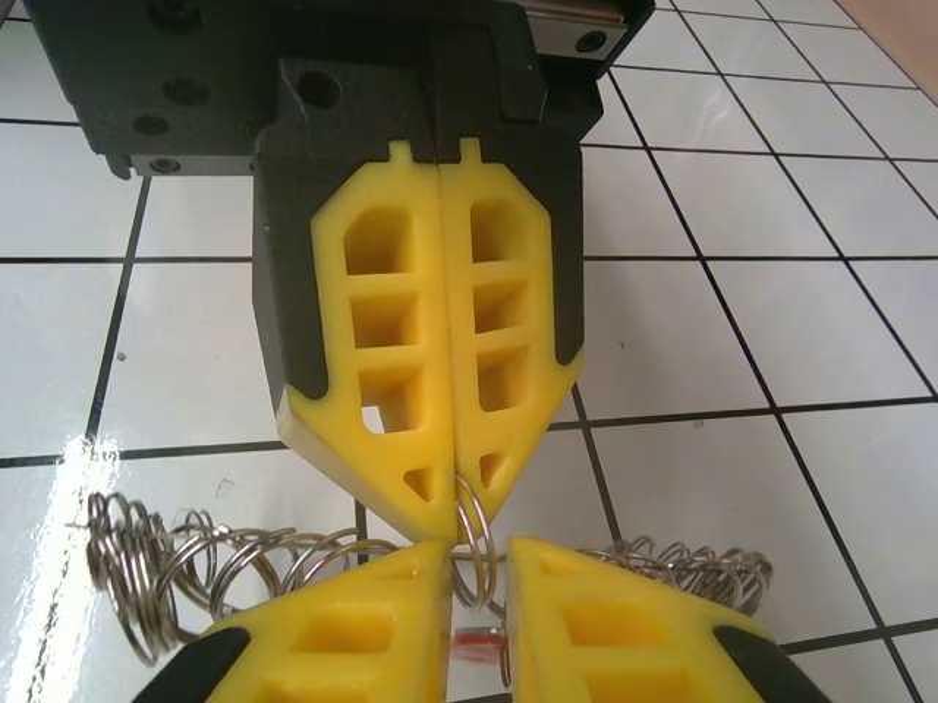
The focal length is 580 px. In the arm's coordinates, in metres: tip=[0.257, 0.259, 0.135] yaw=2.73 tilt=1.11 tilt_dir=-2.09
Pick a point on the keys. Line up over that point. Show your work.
Keys: pixel (472, 642)
Where the gripper would land: (405, 679)
Error right in the image ≈ 0.022 m
Error up in the image ≈ 0.012 m
Image right, in the arm's axes = (cos(yaw), sin(yaw)) = (cos(2.73), sin(2.73)) = (-0.916, 0.400)
Image up, in the arm's axes = (-sin(yaw), cos(yaw)) = (-0.400, -0.916)
Move = error right × image right + error up × image up = 0.022 × (-0.916, 0.400) + 0.012 × (-0.400, -0.916) = (-0.025, -0.002) m
Goal = tip + move = (0.257, 0.259) + (-0.025, -0.002) = (0.232, 0.257) m
Length of the move = √((-0.025)² + (-0.002)²) = 0.025 m
Lined up already (within 0.02 m)? 0.025 ≥ 0.02, so no
